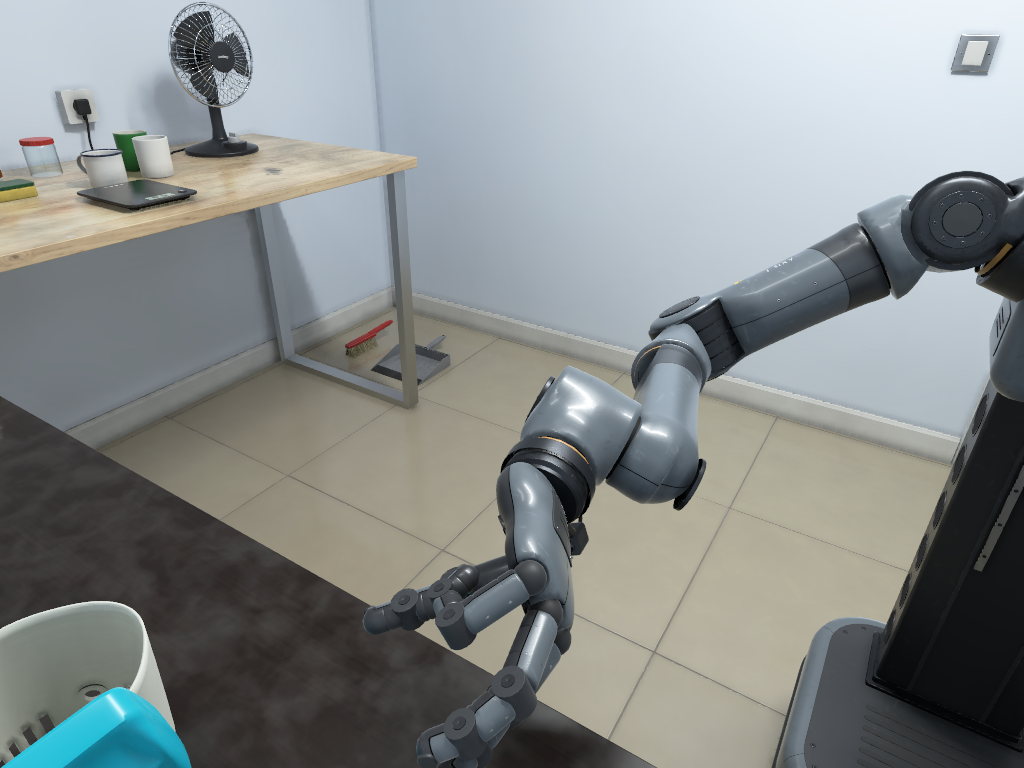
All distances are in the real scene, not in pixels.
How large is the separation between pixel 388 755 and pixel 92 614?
0.247m

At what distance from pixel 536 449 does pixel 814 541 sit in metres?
1.663

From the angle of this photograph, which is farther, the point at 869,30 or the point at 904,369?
the point at 904,369

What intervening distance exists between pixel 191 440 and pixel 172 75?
1.162 m

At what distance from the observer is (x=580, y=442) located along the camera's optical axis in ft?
1.482

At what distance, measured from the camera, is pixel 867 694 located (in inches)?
44.76

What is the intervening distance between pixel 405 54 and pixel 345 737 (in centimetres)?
266.3

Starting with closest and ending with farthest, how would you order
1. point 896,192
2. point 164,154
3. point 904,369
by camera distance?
1. point 164,154
2. point 896,192
3. point 904,369

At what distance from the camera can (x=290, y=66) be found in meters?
2.407

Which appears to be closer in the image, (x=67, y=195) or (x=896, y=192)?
(x=67, y=195)

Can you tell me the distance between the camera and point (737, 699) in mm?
1403

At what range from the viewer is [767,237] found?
7.175ft

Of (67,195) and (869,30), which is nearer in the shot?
(67,195)

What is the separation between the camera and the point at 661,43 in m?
2.117

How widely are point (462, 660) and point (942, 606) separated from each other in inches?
33.19

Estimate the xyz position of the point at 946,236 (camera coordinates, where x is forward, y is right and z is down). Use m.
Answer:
(0.666, 0.438, -0.149)

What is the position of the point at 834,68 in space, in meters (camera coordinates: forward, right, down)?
(1.898, 0.927, -0.907)

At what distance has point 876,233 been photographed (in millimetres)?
694

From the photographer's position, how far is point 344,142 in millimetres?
2721

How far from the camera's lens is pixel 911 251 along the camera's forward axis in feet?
2.269

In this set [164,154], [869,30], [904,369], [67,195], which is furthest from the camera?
[904,369]

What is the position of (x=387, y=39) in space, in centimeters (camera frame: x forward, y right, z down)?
(265.6, -50.1, -138.6)

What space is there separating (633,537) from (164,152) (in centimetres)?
159.6
